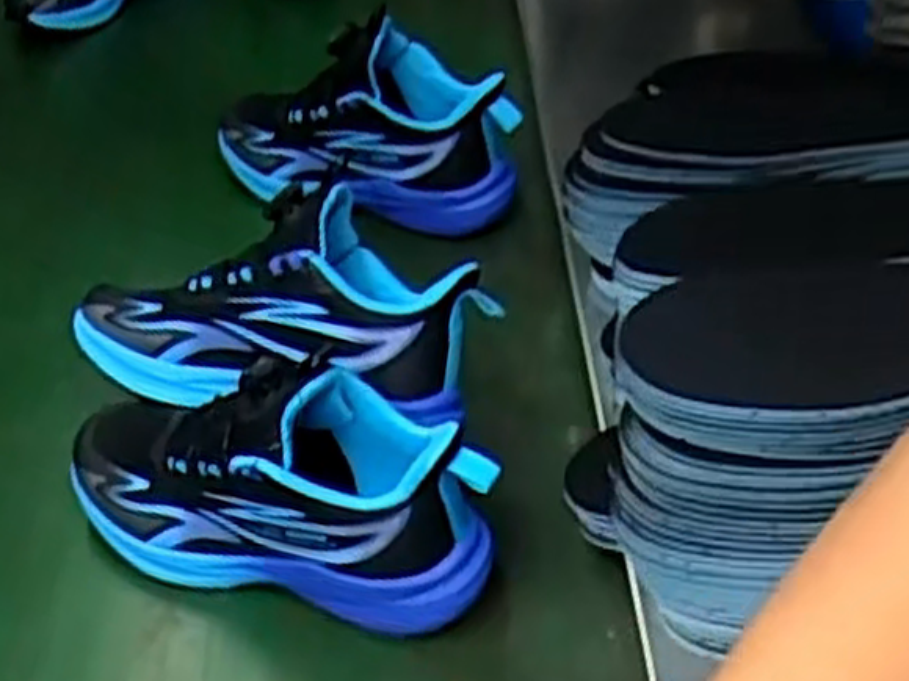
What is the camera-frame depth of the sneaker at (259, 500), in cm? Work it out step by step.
Opposite edges: (71, 450), (495, 548)
Real span across the line of sight: about 23.4 cm
Apparent span = sqrt((495 - 71)^2 + (548 - 450)^2) = 435 px
Focal length: about 1200 px
Distance from the camera = focal length * real span / apparent span = 1200 * 23.4 / 435 = 64.6 cm
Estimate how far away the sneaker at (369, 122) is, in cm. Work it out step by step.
Opposite edges: (220, 124), (521, 124)
Real span across the line of sight: about 21.9 cm
Apparent span = 521 - 220 = 301 px
Distance from the camera = focal length * real span / apparent span = 1200 * 21.9 / 301 = 87.3 cm
